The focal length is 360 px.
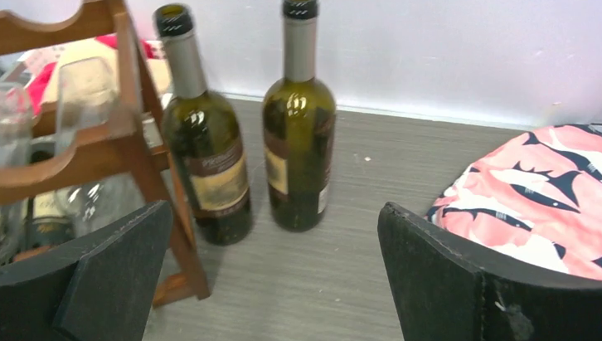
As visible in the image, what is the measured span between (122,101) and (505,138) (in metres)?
0.566

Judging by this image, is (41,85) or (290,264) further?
(41,85)

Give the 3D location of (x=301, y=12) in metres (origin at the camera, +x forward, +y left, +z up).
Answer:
(0.265, 0.000, 0.117)

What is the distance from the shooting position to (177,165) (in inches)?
13.59

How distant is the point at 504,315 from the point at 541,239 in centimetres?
41.0

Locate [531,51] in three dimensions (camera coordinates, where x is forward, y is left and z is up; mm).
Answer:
(535, -333, 173)

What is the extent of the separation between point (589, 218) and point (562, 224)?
0.032 m

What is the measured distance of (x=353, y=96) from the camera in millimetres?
640

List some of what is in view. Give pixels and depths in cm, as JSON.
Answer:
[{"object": "rack", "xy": [55, 176], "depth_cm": 21.8}, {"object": "bottle", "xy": [299, 133], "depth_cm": 33.6}]

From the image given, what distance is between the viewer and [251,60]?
2.033 ft

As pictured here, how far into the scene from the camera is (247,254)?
17.70 inches

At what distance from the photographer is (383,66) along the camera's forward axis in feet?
1.936

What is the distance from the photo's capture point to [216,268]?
0.437 metres

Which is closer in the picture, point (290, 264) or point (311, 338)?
point (311, 338)

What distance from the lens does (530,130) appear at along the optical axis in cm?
55.3

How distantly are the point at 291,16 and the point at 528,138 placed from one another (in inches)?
17.40

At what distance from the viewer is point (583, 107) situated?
0.588m

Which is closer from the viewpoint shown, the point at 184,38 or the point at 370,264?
the point at 184,38
